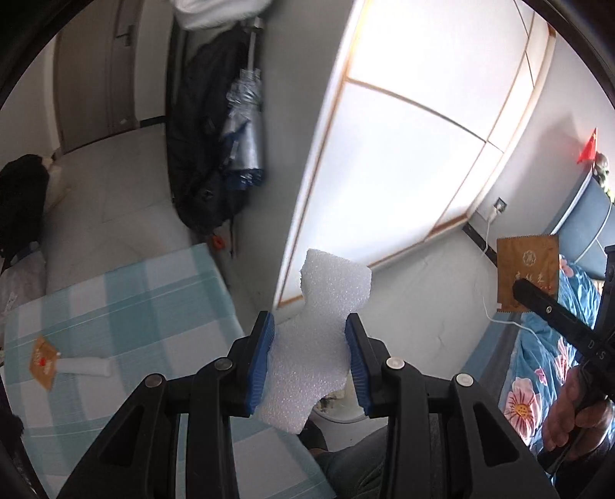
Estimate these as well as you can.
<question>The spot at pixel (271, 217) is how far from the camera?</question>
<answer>46.2 cm</answer>
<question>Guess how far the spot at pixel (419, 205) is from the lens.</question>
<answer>68.1 cm</answer>
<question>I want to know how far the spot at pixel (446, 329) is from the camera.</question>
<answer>86.5 cm</answer>
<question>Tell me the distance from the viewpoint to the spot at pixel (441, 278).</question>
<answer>107.5 cm</answer>
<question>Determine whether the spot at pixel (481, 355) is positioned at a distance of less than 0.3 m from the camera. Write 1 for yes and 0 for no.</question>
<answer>0</answer>
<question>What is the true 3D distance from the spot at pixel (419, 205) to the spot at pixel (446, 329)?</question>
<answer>56.2 cm</answer>
